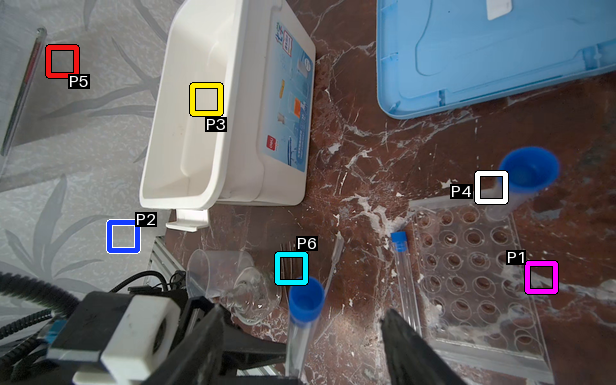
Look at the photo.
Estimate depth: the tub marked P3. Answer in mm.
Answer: 436 millimeters
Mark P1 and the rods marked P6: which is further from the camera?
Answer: The rods marked P6
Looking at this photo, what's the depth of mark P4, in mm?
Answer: 212 millimeters
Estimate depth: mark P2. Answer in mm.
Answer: 671 millimeters
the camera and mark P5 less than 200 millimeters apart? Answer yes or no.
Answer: No
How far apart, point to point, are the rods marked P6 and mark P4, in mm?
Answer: 270 millimeters
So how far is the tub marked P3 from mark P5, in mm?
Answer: 401 millimeters
